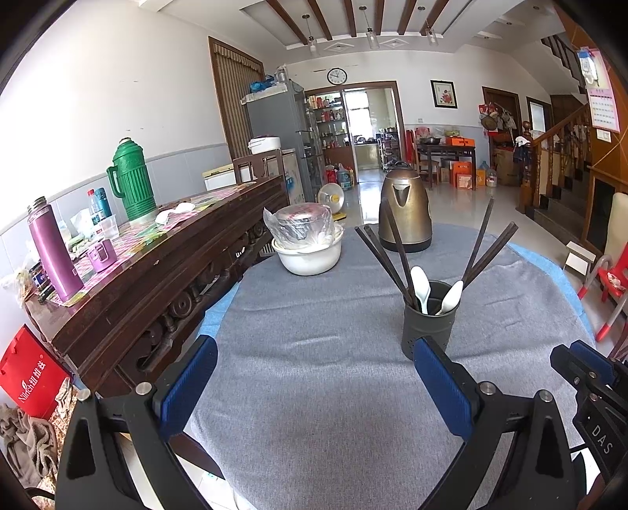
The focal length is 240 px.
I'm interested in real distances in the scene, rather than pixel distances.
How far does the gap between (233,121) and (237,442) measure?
2.90 meters

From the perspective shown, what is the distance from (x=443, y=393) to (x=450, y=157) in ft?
15.27

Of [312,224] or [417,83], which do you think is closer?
[312,224]

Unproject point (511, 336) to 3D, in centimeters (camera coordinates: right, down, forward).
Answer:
(33.6, 11.4, 29.7)

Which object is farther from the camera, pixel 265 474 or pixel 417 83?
pixel 417 83

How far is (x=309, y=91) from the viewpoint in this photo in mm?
3626

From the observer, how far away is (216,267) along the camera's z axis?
0.58 metres

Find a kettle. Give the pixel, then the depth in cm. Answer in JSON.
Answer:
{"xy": [406, 208], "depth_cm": 55.8}

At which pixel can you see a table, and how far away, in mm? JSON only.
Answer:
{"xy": [314, 373], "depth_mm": 339}

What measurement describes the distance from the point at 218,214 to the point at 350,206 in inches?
108.70

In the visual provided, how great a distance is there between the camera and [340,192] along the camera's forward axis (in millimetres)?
2567

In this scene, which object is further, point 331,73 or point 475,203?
point 331,73

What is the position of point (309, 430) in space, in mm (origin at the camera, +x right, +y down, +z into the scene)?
(-5, 205, 258)

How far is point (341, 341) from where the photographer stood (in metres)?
0.39

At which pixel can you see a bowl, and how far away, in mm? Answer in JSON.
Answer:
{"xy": [308, 255], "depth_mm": 543}

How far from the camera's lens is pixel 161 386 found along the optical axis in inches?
2.54

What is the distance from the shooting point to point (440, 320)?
26.8 cm

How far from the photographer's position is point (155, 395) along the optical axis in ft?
0.20

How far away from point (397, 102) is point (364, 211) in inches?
103.19

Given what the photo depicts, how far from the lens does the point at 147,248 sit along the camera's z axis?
38.6cm
